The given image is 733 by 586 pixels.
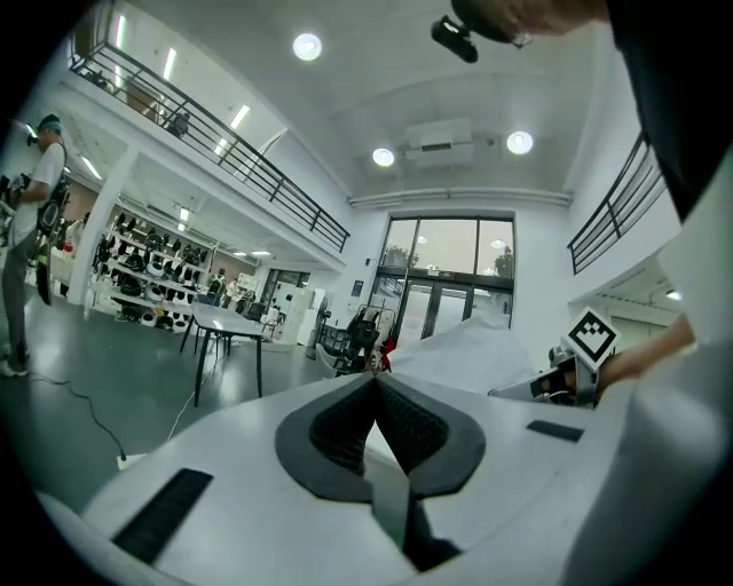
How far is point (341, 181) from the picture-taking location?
15.325ft

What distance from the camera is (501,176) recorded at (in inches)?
130.37

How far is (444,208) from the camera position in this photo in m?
4.181

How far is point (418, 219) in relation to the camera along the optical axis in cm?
481.9

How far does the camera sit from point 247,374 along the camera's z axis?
188.9cm

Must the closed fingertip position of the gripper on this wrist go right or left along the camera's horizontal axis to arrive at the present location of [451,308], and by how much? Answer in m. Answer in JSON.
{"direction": "right", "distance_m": 1.827}

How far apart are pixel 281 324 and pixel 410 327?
404.4 centimetres

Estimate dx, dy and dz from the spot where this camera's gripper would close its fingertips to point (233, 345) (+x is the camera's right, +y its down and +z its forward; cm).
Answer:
(-255.7, 97.7, 249.0)

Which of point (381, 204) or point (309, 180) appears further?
point (381, 204)

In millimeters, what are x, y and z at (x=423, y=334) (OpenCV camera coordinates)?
(1199, 1061, 3856)

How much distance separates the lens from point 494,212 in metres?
3.636

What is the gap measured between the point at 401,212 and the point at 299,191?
287.7 cm

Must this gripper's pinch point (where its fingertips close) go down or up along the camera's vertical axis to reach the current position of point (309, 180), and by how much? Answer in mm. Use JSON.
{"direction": "up", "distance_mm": 2867}

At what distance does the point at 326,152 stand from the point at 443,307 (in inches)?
198.83

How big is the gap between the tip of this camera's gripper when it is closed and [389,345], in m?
3.826

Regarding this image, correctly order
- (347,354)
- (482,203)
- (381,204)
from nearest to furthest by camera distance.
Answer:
(347,354) < (482,203) < (381,204)

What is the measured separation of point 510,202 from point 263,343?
6906mm

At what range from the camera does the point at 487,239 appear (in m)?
3.774

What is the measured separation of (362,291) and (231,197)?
3.537 m

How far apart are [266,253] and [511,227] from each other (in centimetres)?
687.5

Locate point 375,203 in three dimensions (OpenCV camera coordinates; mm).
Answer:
(105, -2618, 4916)

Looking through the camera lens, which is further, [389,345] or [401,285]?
[401,285]

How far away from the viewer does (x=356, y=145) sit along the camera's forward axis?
153.07 inches

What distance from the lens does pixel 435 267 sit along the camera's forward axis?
4.191 m

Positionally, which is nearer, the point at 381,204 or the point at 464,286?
the point at 464,286

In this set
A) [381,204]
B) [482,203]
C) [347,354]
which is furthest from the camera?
[381,204]

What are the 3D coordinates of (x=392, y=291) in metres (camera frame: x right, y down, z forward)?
(0.547, 0.053, 4.539)
